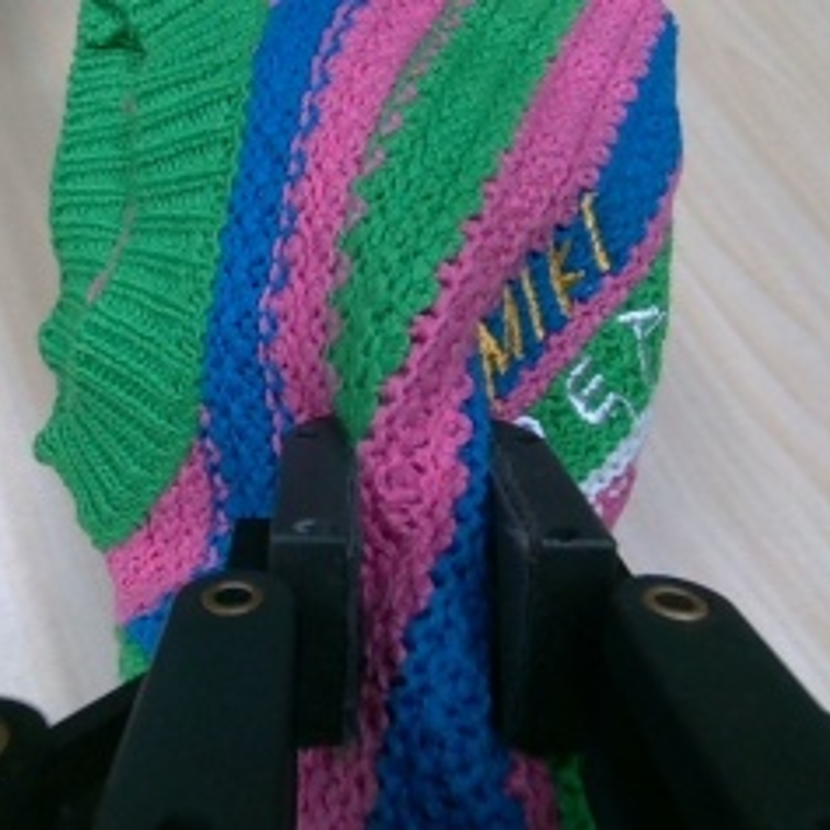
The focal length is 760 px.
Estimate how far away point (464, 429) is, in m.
0.09
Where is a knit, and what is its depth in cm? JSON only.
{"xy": [365, 176], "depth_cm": 9.5}
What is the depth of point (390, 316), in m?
0.09
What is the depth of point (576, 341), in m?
0.10
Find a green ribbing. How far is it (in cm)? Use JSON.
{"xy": [474, 92], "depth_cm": 9.6}
